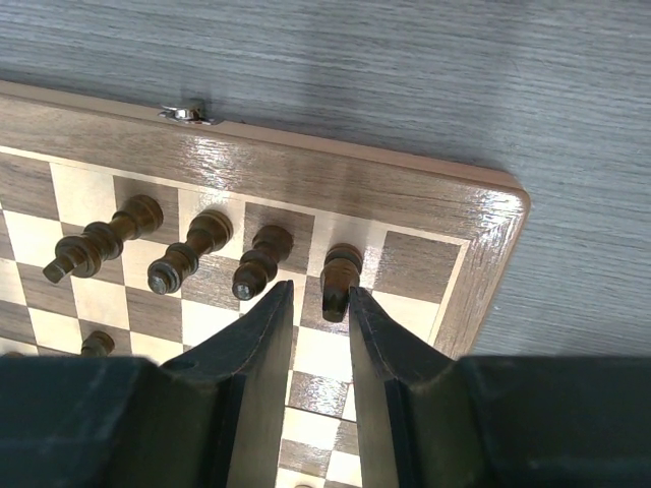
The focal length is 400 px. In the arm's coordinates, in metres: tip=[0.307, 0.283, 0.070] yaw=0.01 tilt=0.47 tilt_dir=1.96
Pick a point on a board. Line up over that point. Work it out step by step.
Board: pixel (336, 175)
Spot straight below the gripper: (322, 284)
Error right in the picture ≈ 0.000 m
Error up in the picture ≈ 0.037 m
Picture right, in the arm's axes = (cos(yaw), sin(yaw)) = (cos(0.01), sin(0.01)) = (1.000, 0.010)
Picture up, in the arm's axes = (-sin(yaw), cos(yaw)) = (-0.010, 1.000)
Move = error right × picture right + error up × picture up = 0.000 × (1.000, 0.010) + 0.037 × (-0.010, 1.000) = (0.000, 0.037) m
Target = tip + move = (0.307, 0.283) + (0.000, 0.037) = (0.307, 0.320) m
Length of the move = √(0.000² + 0.037²) = 0.037 m
Already lined up (within 0.02 m)? 0.037 ≥ 0.02, so no
